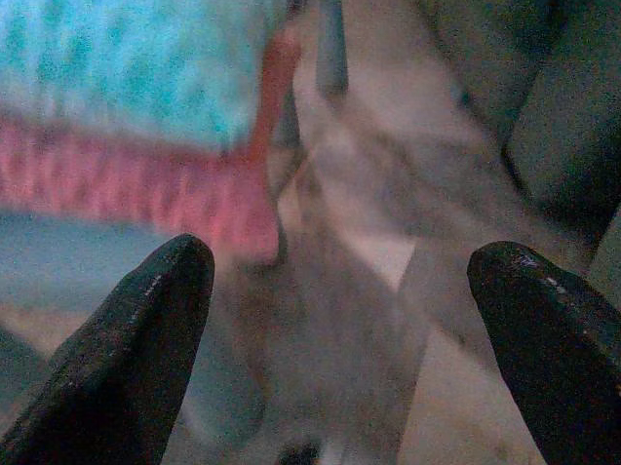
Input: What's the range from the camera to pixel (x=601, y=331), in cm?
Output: 6.2 centimetres
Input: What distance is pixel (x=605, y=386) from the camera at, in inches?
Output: 2.3 inches
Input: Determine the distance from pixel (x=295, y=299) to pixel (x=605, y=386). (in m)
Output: 0.547 metres
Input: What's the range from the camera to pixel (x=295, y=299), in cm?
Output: 59.6 centimetres
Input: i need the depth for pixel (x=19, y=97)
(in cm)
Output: 18.5 centimetres
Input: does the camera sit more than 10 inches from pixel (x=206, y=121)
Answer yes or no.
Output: no
